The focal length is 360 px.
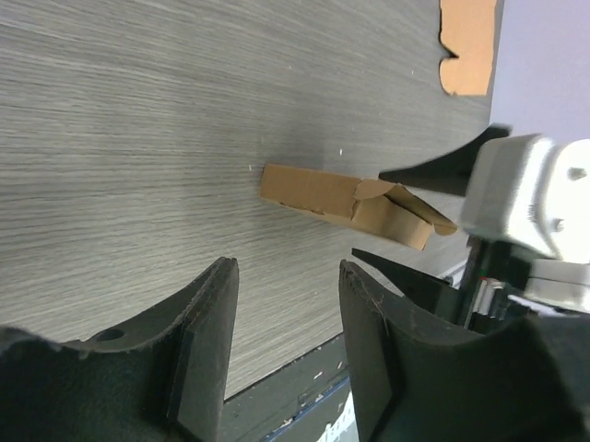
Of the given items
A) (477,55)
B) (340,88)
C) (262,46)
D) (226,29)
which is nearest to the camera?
(226,29)

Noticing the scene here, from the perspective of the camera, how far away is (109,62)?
0.178 m

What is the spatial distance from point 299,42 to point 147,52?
12.7 cm

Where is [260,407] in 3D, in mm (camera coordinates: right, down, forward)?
(-30, 156, 304)

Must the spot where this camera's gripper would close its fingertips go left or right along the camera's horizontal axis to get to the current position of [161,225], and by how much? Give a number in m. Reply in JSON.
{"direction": "left", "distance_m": 0.076}

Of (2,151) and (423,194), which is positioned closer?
(2,151)

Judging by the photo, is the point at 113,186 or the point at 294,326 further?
the point at 294,326

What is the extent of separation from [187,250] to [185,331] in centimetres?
15.8

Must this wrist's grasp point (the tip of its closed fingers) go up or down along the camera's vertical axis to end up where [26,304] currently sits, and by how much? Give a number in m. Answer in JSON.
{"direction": "down", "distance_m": 0.020}

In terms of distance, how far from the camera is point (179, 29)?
202mm

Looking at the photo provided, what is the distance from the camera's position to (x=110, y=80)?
0.179m

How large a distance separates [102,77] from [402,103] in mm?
332

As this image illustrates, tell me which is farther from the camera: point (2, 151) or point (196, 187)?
point (196, 187)

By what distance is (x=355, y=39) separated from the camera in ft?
1.082

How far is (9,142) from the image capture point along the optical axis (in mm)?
153

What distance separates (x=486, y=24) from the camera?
58.5cm

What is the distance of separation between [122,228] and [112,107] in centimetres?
6.3

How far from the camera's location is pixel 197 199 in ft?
0.750

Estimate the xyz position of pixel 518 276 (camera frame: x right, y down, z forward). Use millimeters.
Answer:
(121, 29, 195)

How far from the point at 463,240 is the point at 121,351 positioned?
0.715 metres

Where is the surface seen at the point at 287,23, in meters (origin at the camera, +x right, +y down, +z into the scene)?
(-0.006, -0.146, 0.263)

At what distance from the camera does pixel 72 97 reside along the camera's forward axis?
0.551 ft

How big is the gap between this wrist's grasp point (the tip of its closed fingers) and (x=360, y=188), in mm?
85

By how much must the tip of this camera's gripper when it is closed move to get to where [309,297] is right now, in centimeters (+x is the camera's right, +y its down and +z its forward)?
(1.6, 5.1, 18.6)

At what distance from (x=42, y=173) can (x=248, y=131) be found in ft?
0.417

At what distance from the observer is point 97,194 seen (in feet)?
0.599

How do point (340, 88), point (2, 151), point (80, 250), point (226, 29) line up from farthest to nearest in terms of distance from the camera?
point (340, 88) → point (226, 29) → point (80, 250) → point (2, 151)
